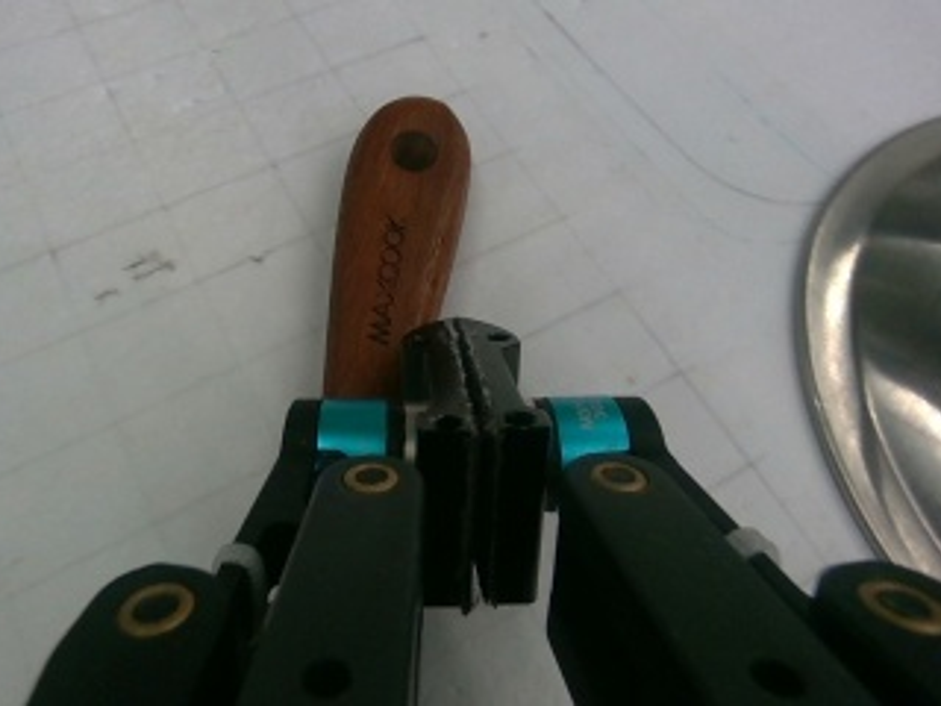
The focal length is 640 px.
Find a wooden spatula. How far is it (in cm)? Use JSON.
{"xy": [395, 251], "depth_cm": 10.0}
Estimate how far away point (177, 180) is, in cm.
13.2
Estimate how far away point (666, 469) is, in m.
0.073
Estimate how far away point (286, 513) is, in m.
0.070
